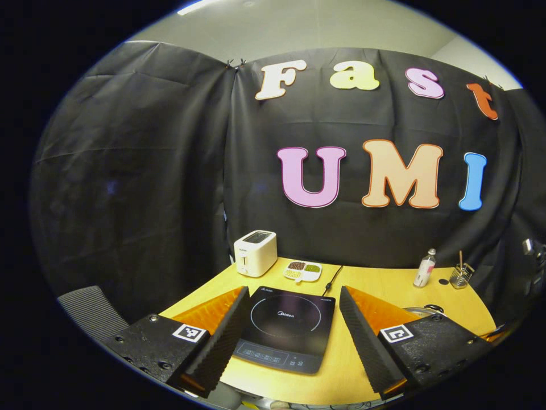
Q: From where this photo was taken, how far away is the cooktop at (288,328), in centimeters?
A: 36.9 centimeters
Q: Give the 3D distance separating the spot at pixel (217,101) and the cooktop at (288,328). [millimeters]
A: 1194 millimeters
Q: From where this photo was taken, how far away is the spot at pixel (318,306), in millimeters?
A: 448 millimeters
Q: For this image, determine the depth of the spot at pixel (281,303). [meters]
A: 0.480 meters
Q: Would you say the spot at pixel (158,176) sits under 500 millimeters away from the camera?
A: no
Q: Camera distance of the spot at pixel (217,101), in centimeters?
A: 85.4 centimeters
